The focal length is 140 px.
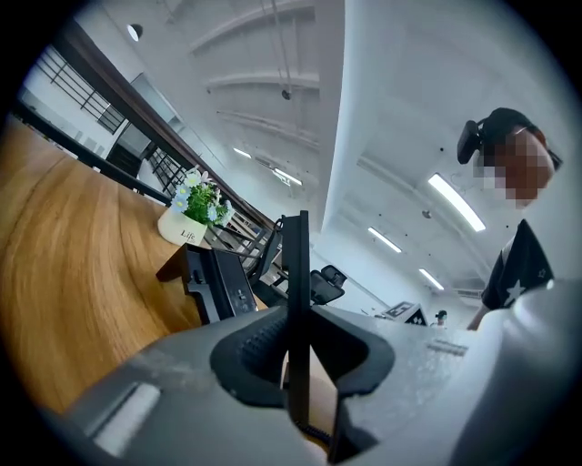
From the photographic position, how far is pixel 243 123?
3.471 m

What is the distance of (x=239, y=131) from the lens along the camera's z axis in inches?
154.70

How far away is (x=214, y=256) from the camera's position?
0.638 ft

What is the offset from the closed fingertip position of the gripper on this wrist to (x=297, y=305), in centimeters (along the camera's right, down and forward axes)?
(-0.5, 0.1, -0.9)

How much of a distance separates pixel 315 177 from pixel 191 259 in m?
4.255

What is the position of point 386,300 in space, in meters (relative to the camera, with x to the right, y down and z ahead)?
(3.240, 2.290, 4.040)

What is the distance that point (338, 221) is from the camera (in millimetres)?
5043

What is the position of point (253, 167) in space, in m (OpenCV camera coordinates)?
(-1.583, -2.694, 4.944)

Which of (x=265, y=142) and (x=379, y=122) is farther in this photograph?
(x=265, y=142)

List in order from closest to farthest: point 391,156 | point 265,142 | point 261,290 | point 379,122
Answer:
point 261,290
point 379,122
point 391,156
point 265,142

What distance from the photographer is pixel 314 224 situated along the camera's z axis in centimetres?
505.0

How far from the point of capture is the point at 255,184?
17.307ft

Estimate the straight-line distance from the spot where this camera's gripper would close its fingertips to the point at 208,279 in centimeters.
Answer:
14.5

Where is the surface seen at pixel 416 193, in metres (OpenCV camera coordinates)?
(2.561, -0.888, 2.254)

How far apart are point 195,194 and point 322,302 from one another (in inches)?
74.22

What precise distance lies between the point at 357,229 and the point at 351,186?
194.3cm

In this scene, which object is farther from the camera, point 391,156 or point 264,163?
point 264,163

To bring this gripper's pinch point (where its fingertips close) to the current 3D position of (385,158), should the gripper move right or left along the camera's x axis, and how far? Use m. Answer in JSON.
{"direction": "right", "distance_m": 1.823}

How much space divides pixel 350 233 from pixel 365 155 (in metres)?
2.920

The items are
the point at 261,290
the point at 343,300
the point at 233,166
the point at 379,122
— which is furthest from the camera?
the point at 233,166

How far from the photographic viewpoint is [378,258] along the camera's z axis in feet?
14.730

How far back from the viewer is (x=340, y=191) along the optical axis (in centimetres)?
313.3

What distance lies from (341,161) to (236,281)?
7.045 ft

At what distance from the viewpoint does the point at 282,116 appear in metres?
2.645

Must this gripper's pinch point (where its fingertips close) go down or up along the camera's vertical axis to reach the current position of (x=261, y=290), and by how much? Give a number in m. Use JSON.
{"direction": "down", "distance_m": 0.449}

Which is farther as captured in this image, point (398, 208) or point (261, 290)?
point (398, 208)

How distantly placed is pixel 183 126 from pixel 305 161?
4249mm
